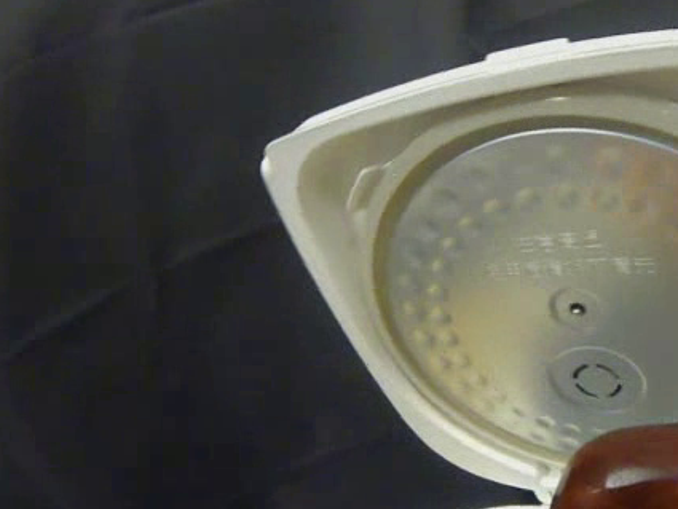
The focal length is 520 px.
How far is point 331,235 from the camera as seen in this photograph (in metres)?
0.206

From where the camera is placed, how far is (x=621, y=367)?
6.26 inches

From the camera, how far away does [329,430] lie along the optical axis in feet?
2.927

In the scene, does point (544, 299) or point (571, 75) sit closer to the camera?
point (571, 75)

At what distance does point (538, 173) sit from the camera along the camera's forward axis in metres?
0.144

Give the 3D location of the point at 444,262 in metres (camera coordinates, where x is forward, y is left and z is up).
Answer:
(0.183, -0.038, -0.003)

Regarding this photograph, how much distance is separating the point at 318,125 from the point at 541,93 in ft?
0.268

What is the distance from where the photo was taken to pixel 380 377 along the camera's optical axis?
230 mm

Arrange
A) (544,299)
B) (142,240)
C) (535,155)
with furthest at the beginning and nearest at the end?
(142,240), (544,299), (535,155)

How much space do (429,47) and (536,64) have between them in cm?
58.0

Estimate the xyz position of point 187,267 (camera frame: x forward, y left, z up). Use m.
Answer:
(0.877, 0.272, -0.014)

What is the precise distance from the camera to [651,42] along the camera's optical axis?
4.03 inches

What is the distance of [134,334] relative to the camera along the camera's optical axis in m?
0.853

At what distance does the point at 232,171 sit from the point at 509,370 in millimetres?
738

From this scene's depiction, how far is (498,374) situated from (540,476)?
74 mm

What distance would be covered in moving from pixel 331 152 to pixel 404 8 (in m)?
0.585

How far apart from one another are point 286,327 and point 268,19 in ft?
1.916

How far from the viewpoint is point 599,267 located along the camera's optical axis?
0.145 meters

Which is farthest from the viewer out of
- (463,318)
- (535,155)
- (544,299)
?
(463,318)

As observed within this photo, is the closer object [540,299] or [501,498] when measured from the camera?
[540,299]

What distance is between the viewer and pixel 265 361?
952mm

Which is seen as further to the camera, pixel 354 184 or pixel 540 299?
pixel 354 184

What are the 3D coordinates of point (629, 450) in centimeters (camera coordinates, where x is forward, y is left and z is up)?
(6.2, -4.2, -3.4)
